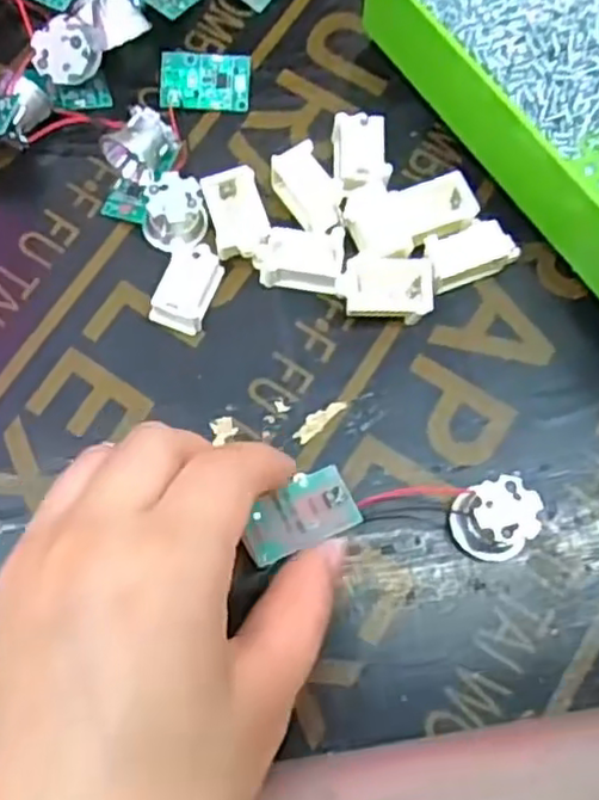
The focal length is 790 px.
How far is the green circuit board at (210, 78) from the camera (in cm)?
29.1
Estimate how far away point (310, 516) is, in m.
0.229
